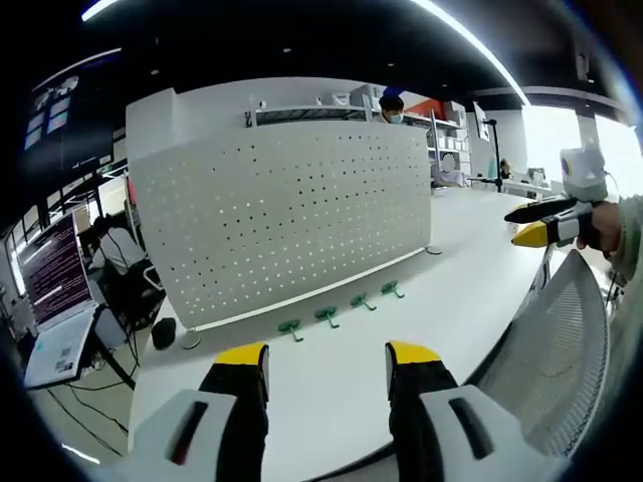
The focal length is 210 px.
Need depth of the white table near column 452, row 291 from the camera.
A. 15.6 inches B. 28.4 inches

A

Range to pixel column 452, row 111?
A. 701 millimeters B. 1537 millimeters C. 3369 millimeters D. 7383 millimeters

C

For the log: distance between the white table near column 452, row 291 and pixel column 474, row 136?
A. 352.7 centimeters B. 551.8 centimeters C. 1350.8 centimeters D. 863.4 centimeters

B

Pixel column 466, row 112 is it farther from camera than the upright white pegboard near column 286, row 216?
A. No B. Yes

B

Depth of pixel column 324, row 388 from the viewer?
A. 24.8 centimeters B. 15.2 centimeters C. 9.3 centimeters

A

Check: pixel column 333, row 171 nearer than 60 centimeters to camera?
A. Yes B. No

A

